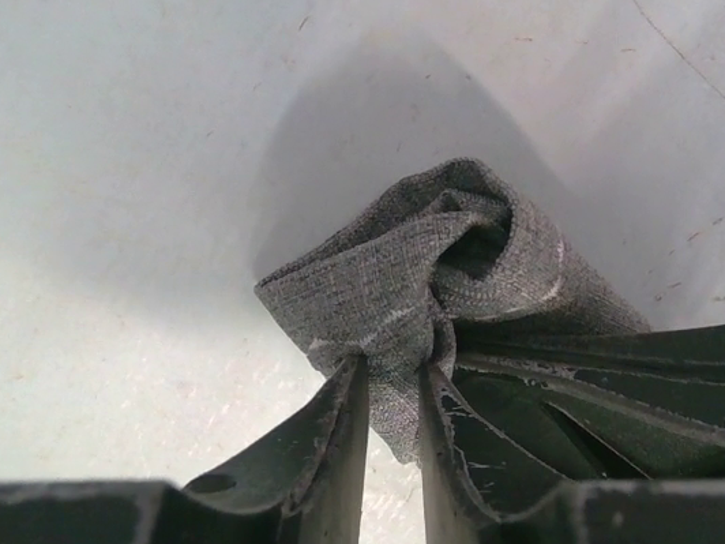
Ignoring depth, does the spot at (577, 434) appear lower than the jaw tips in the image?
Yes.

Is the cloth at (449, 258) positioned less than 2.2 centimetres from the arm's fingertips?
No.

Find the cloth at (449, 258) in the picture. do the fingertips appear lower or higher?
Lower.

